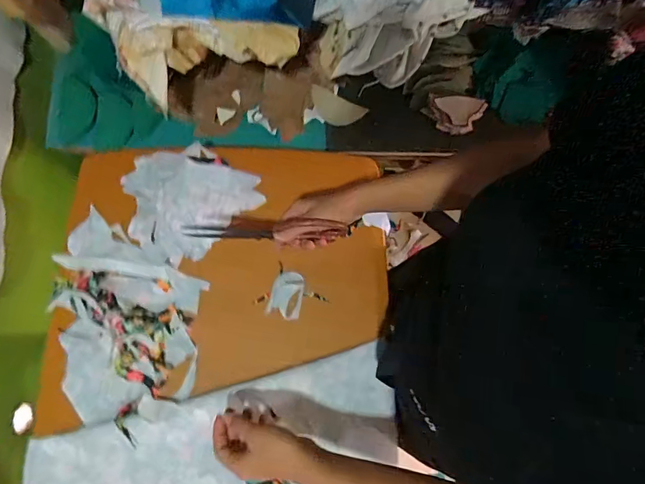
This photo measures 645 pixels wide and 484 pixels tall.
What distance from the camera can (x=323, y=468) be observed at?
0.413 m

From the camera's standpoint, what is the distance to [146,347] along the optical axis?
22.96 inches

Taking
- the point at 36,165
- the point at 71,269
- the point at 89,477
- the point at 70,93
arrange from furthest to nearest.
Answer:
the point at 36,165
the point at 70,93
the point at 71,269
the point at 89,477

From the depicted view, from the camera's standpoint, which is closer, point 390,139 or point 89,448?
point 89,448

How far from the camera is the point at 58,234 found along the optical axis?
90.2cm

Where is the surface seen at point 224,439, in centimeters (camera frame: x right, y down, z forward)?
(-11.1, 22.3, 46.8)

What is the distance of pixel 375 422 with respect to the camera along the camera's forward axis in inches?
22.08

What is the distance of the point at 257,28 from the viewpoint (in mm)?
501

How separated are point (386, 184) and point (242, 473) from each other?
0.349m

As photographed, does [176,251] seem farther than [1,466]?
No

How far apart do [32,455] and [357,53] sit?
689mm

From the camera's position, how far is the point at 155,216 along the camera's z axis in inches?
24.21

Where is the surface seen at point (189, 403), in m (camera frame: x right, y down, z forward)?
(-0.179, 0.217, 0.557)

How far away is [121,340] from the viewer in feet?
1.925

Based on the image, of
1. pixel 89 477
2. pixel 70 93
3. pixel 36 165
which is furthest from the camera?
pixel 36 165

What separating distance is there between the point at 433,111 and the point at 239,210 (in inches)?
15.96

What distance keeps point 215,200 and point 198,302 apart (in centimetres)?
15.3

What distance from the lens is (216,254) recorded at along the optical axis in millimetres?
618

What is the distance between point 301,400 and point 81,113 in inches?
25.59

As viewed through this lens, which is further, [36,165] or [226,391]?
[36,165]

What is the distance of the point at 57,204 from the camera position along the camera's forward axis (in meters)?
0.903

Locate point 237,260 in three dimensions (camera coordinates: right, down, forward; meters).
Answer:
(-0.127, 0.028, 0.621)

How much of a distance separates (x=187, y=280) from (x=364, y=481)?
359 millimetres
